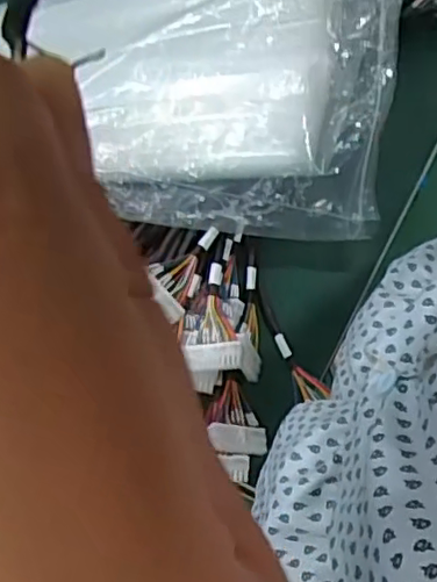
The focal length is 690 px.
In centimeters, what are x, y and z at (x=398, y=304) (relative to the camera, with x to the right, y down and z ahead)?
(9.9, 0.8, 37.3)

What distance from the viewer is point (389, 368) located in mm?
289

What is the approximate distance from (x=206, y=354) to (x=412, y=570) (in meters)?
0.383

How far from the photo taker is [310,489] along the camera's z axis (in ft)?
1.112

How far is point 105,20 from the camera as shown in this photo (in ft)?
2.317

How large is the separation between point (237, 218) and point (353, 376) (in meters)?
0.254

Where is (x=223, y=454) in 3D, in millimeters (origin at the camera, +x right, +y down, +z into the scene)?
(4, 133, 557)

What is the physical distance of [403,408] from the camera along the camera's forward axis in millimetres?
262

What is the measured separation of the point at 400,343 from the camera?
296 mm

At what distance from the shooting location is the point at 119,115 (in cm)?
62.1

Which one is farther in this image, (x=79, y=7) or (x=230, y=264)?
(x=79, y=7)

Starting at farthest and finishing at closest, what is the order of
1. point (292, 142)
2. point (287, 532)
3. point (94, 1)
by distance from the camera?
point (94, 1)
point (292, 142)
point (287, 532)

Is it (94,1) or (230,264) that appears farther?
(94,1)

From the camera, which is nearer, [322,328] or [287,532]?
[287,532]

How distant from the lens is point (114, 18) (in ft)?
2.296

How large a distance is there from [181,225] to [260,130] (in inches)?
4.23

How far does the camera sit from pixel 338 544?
25.9 centimetres

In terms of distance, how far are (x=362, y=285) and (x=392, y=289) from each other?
0.827ft

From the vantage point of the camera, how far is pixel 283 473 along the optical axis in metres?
0.359

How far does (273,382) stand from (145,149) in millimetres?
232

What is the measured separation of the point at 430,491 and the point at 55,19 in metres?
0.669

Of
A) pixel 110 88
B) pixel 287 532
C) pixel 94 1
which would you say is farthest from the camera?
pixel 94 1

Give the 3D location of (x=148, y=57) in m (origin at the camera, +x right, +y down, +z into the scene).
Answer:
(-0.064, -0.213, 0.630)
